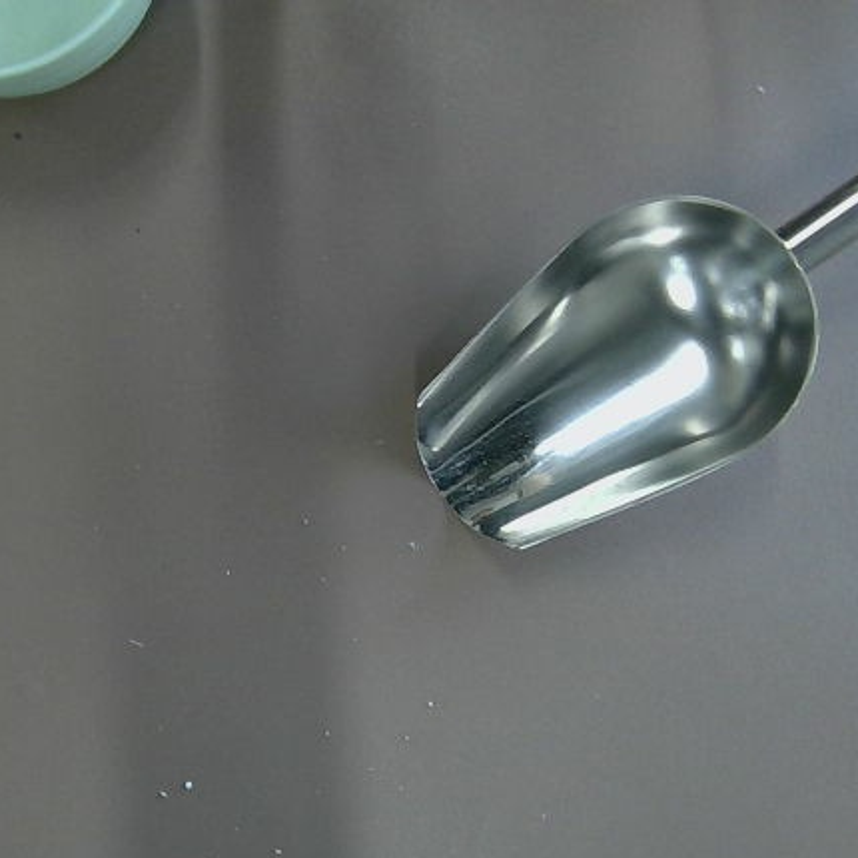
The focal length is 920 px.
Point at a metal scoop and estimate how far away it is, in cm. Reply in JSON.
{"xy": [623, 372], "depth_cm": 33.6}
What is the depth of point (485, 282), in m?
0.37
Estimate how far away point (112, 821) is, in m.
0.37
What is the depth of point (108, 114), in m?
0.38
